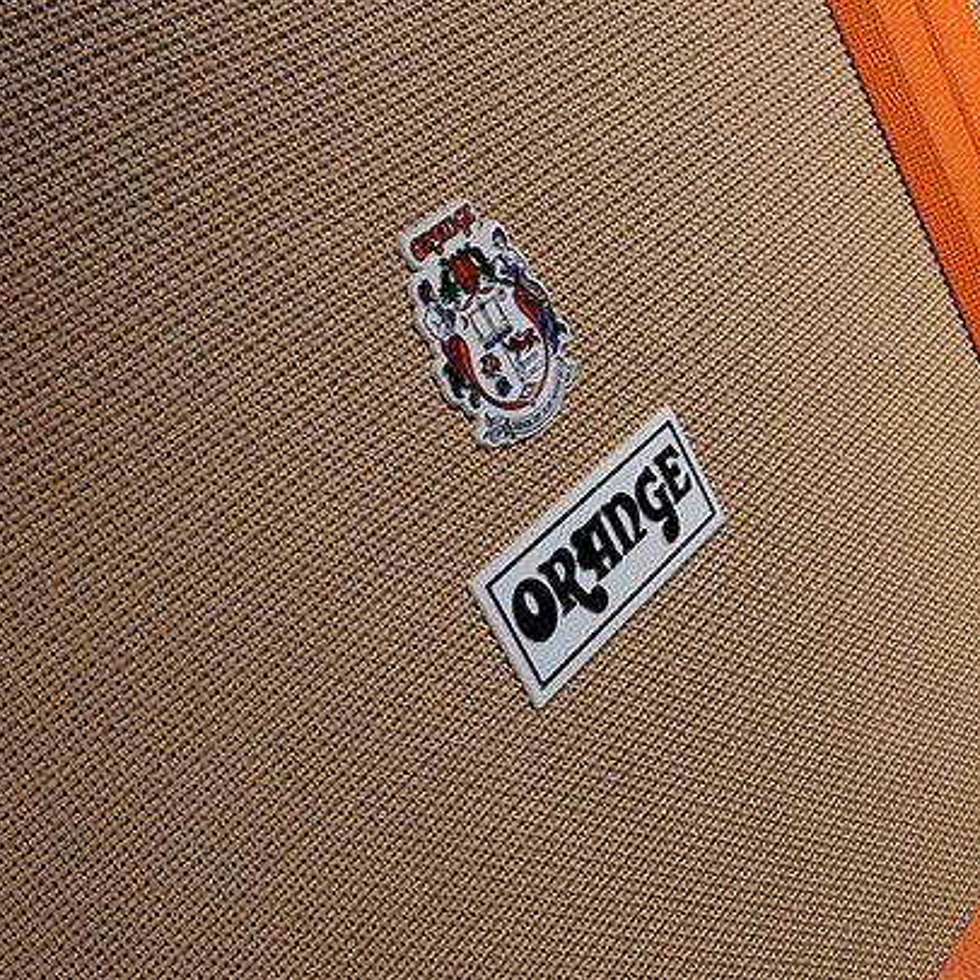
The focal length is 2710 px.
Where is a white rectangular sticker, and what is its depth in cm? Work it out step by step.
Location: (597, 556)
Opposite edges: (508, 657), (691, 450)
Apparent span = √((691 - 508)² + (657 - 450)²) = 276 px
Actual span ≈ 15.2 cm
Depth = focal length × actual span / apparent span = 2710 × 15.2 / 276 = 149.2 cm
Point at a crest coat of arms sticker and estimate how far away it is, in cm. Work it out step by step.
Location: (486, 324)
Opposite edges: (440, 208), (532, 435)
Apparent span = √((532 - 440)² + (435 - 208)²) = 245 px
Actual span ≈ 12.8 cm
Depth = focal length × actual span / apparent span = 2710 × 12.8 / 245 = 141.6 cm
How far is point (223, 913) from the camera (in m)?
1.279
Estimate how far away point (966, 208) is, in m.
1.777
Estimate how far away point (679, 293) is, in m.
1.556
